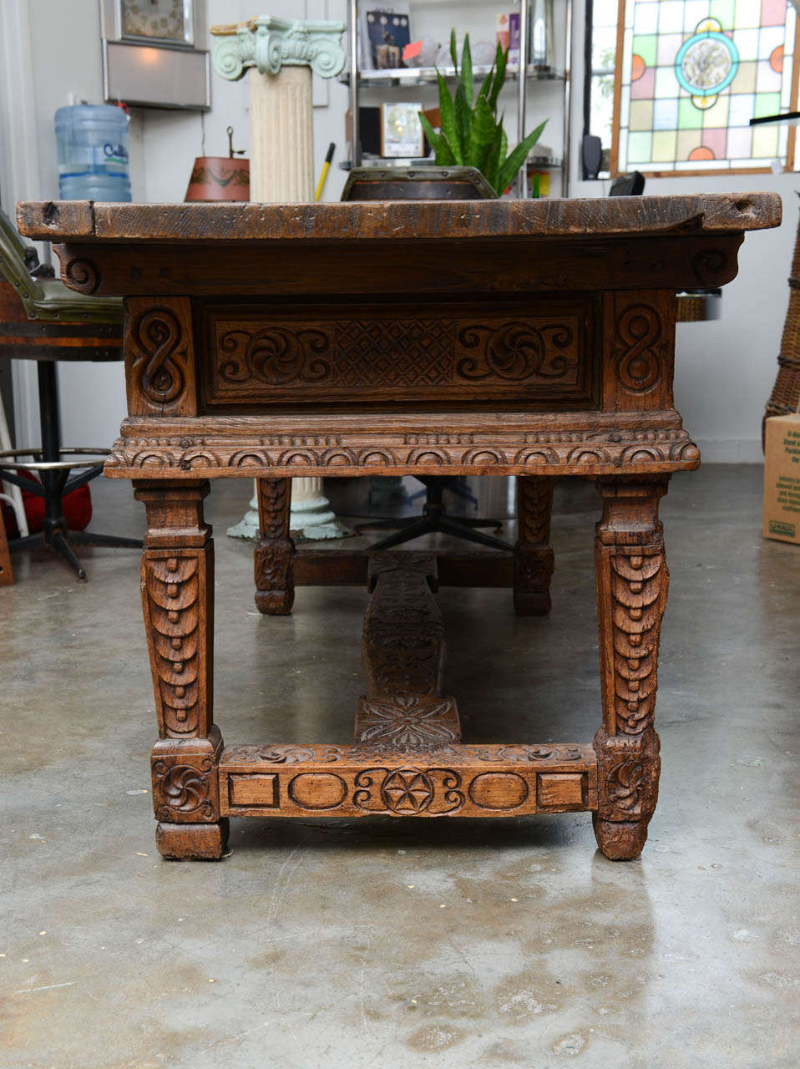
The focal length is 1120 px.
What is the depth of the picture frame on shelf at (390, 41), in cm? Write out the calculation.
Opposite edges: (387, 9), (387, 69)
Real size ≈ 30.1 cm
Size in the image = 69 − 9 = 60 px
Depth = focal length × real size / size in the image = 1120 × 30.1 / 60 = 561.9 cm
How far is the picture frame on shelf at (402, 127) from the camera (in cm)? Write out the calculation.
Opposite edges: (402, 102), (402, 159)
Real size ≈ 28.5 cm
Size in the image = 159 − 102 = 57 px
Depth = focal length × real size / size in the image = 1120 × 28.5 / 57 = 560.0 cm
